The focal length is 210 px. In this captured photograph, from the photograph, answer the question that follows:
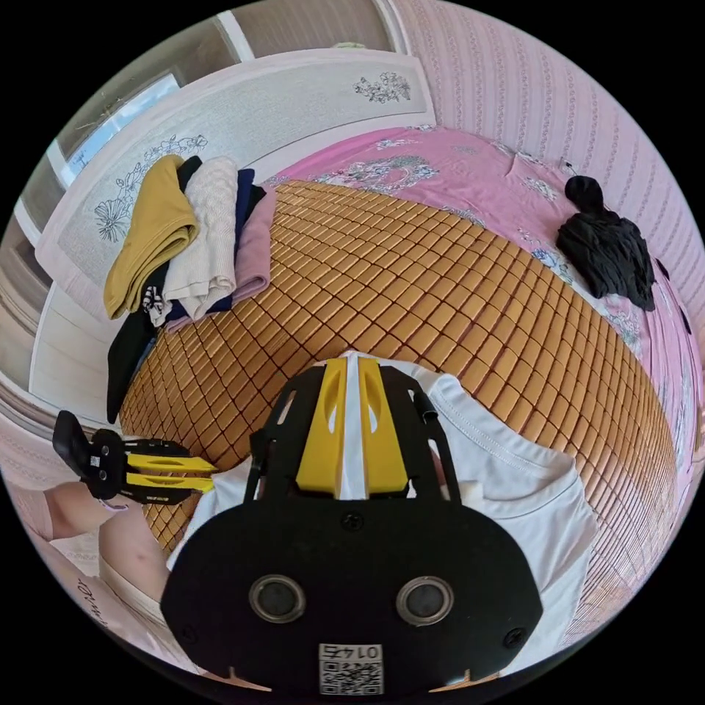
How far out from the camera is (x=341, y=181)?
0.441 m

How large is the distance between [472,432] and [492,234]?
0.335 meters

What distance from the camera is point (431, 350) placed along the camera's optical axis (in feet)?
0.723

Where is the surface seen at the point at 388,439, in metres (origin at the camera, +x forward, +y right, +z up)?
(0.071, 0.014, -0.030)

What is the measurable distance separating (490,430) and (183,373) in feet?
1.451

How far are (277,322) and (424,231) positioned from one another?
28.2 cm

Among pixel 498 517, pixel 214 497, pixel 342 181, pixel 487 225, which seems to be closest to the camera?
pixel 498 517

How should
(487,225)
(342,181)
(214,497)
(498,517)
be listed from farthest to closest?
(342,181) > (487,225) > (214,497) > (498,517)

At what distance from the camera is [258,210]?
0.326 meters

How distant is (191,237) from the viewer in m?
0.210

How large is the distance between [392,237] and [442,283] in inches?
4.88

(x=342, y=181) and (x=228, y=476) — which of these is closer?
(x=228, y=476)

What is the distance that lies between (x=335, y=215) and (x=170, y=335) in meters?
0.426

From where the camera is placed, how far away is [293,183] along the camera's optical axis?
1.610 ft

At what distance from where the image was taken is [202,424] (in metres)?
0.242

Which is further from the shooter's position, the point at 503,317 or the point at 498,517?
the point at 503,317

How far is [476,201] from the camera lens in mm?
320

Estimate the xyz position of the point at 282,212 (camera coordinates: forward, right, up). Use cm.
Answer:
(41.9, -16.5, 35.9)

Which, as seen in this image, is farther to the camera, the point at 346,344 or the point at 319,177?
the point at 319,177

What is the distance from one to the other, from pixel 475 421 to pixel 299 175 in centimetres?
79.4

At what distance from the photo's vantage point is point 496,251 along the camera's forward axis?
0.258 meters

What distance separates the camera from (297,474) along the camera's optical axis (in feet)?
0.199

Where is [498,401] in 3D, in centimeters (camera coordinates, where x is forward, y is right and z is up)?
(18.4, 15.9, -4.6)
